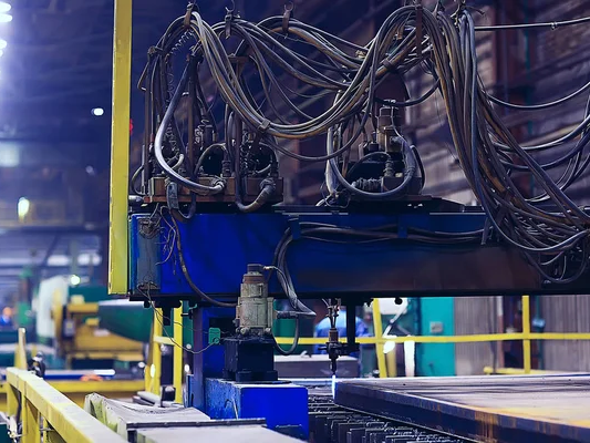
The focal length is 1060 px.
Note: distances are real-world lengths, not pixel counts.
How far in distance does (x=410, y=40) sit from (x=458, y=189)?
9.12 meters

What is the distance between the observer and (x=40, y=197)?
33336 mm

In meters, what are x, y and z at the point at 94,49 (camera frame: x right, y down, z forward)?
(-3.82, -3.29, 20.28)

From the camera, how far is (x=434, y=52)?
421 cm

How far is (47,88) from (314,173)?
9.13 m

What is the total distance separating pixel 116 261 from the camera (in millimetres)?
4122

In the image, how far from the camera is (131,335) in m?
13.9

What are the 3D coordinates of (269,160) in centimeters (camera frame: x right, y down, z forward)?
(-10, -25, 433)

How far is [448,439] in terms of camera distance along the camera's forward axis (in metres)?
3.65

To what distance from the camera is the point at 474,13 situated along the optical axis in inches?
462

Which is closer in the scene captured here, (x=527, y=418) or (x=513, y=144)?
(x=527, y=418)

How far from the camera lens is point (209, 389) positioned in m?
4.18

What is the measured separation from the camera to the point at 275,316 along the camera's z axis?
12.4ft

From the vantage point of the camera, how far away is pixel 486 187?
13.6 feet

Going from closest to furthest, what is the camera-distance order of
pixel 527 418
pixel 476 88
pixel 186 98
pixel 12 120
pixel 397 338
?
pixel 527 418
pixel 476 88
pixel 186 98
pixel 397 338
pixel 12 120

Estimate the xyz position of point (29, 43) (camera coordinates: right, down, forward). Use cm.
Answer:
(-500, -334, 2000)

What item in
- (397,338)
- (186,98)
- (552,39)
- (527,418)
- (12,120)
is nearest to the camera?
(527,418)

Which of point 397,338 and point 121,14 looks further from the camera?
point 397,338

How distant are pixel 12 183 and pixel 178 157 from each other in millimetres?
30263

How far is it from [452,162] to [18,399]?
8275 mm

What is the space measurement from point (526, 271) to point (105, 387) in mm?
6154

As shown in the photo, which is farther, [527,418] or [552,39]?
[552,39]

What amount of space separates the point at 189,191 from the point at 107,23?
51.0 ft
